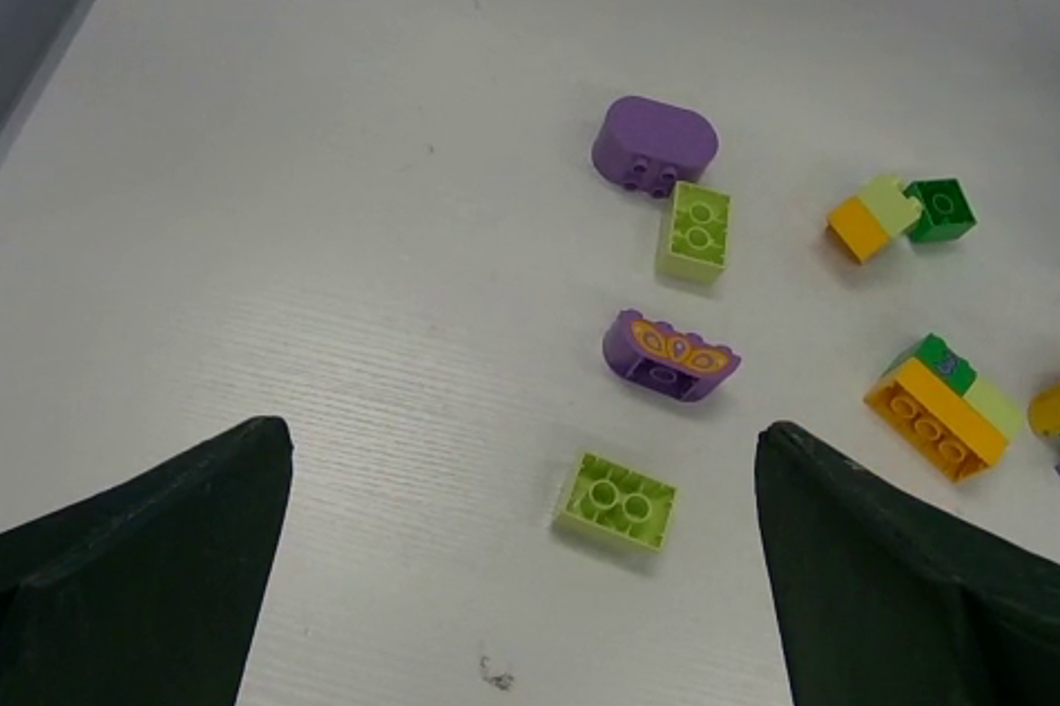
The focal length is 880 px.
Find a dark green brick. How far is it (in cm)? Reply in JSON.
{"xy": [947, 217], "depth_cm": 50.0}
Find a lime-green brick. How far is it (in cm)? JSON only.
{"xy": [614, 503], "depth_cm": 38.3}
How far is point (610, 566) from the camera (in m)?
0.395
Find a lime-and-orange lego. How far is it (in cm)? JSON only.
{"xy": [918, 403], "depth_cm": 43.6}
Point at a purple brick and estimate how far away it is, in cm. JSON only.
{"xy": [654, 146], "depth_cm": 45.9}
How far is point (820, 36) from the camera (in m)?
0.566
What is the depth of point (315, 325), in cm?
41.3
